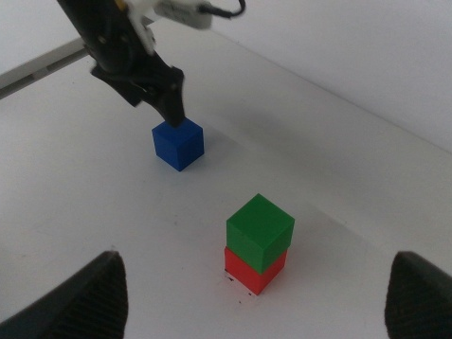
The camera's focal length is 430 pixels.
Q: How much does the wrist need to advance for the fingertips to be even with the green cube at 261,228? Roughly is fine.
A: That'd be 27 cm.
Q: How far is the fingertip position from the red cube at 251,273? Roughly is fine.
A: Approximately 35 cm.
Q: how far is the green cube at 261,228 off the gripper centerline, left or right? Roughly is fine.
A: Should be 2 cm to the right.
